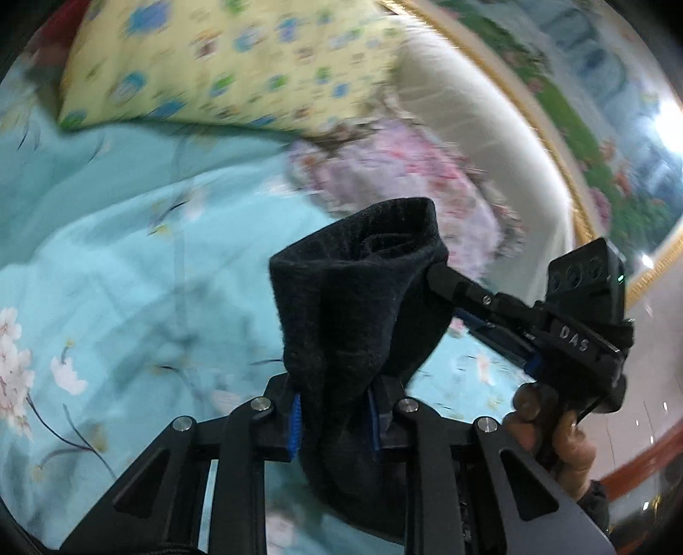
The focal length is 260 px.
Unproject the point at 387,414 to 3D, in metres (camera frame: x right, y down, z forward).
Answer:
(0.016, 0.040, 0.076)

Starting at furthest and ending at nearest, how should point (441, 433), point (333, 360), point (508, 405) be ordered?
point (508, 405), point (333, 360), point (441, 433)

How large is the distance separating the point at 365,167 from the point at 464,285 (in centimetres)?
30.7

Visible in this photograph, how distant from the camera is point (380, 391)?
8.6 cm

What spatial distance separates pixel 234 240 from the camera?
225 mm

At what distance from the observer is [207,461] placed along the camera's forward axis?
6.3 cm

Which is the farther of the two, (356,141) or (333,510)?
(356,141)

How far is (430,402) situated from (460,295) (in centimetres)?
24.1

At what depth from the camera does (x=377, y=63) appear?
12.92 inches

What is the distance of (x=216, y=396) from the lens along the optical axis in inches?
5.89

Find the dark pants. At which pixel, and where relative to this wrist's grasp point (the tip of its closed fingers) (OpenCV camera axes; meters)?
(363, 308), offset (0.008, -0.029, -0.055)

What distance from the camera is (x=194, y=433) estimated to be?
0.203ft

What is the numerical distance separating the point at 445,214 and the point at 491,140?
205 mm

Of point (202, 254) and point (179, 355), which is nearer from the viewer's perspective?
point (179, 355)

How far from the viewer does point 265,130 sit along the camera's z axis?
0.325 meters

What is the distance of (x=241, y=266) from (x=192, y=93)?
0.169 metres

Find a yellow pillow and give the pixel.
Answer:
(222, 64)

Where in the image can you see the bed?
[107, 265]

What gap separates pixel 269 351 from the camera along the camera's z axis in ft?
0.655

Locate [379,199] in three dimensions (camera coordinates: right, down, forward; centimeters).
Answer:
(6.8, -13.8, 39.2)
